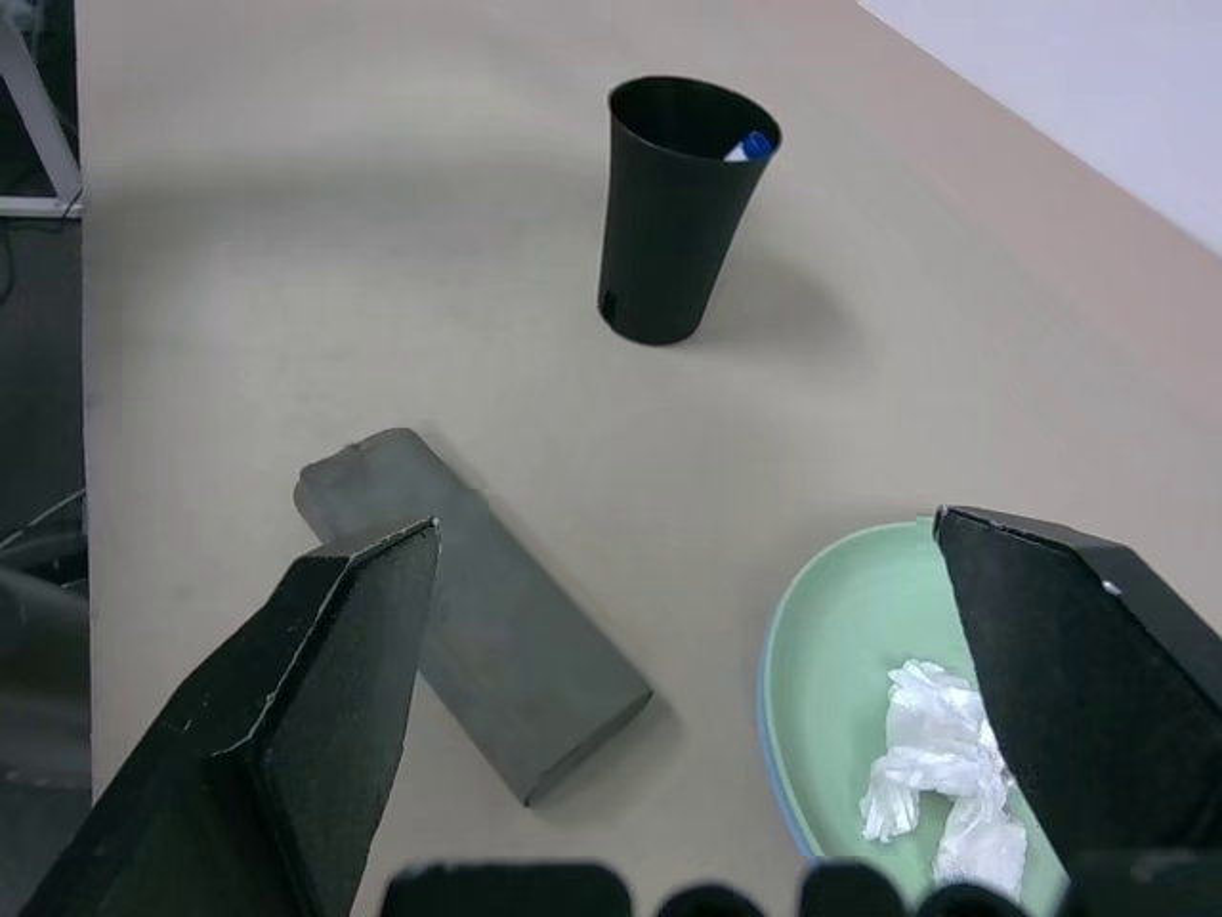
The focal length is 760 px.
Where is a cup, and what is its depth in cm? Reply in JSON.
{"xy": [676, 199], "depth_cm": 34.1}
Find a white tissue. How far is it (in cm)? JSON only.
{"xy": [944, 753], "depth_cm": 27.1}
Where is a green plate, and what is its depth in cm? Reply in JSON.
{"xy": [867, 606], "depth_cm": 30.6}
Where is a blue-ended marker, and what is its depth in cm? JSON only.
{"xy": [757, 148], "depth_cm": 34.9}
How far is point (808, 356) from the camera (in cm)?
42.5
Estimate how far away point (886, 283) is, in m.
0.484
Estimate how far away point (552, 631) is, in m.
0.270
